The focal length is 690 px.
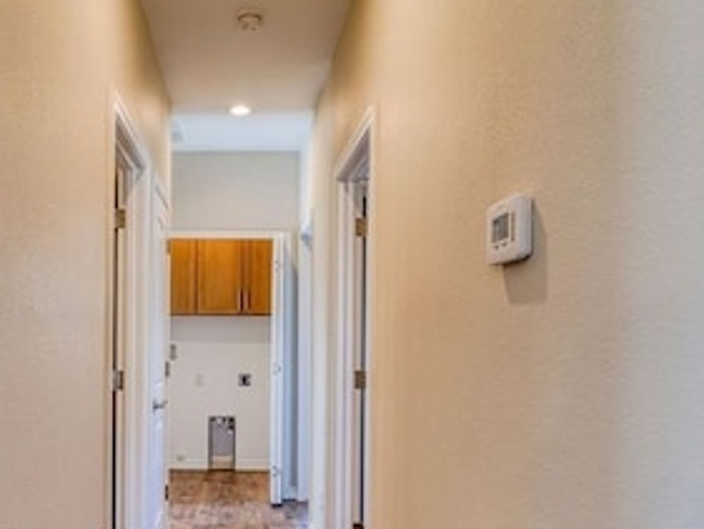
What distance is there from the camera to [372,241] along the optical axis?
244cm

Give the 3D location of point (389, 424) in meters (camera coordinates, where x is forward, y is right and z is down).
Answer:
(2.14, 0.10, 0.50)

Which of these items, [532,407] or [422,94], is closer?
[532,407]

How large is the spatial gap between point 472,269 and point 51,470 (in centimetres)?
102

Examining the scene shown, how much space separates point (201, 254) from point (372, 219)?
3.47 metres

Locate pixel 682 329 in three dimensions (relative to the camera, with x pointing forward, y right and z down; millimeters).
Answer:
(820, 351, 77)

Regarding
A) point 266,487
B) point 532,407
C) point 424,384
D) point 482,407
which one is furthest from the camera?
point 266,487

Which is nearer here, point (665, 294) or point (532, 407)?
point (665, 294)

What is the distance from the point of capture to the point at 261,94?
409cm

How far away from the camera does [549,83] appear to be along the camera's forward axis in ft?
3.78

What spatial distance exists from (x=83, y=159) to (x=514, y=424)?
1.34 m

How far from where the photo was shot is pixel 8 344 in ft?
3.94

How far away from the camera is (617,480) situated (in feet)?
3.02

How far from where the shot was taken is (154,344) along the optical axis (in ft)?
10.9

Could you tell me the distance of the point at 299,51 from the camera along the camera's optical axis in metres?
3.48

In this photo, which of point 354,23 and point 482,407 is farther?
point 354,23

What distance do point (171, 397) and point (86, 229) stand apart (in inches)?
169

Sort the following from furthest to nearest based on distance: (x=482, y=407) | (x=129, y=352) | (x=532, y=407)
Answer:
(x=129, y=352)
(x=482, y=407)
(x=532, y=407)

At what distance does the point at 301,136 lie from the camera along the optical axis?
5.20 meters

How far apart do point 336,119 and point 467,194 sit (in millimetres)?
1995

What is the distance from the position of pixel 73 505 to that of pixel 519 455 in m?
1.13

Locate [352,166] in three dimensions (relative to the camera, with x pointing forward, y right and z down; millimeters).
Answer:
(3099, -27, -412)

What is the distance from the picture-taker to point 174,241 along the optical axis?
5.62 meters
